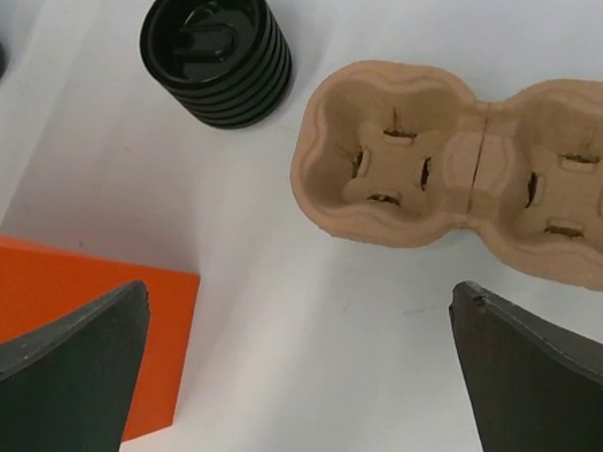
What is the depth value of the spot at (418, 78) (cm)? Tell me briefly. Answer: 30.3 cm, roughly.
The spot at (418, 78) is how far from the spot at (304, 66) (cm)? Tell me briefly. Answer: Looks like 12.1 cm.
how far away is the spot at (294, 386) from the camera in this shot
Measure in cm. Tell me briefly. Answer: Close to 35.6 cm.
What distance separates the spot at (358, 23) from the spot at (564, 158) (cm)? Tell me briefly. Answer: It's about 18.0 cm.
